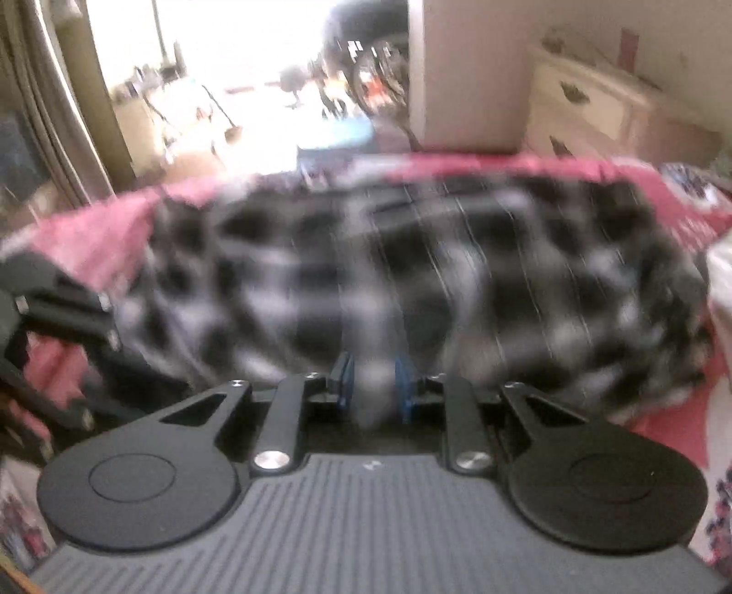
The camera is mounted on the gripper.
Along the viewing direction, how far away is point [256, 243]? Reply in plain English.
Depth: 27.4 centimetres.
How far off is point [308, 340] from point [317, 193]? Reply in plain English.
Looks like 16.3 centimetres.
Tell me how much more distant point [148, 275] is than point [560, 368]. Reply in plain English.
Just about 7.9 centimetres.
hey which is further back, point [308, 340] or point [514, 89]
Reply in plain English.
Probably point [514, 89].
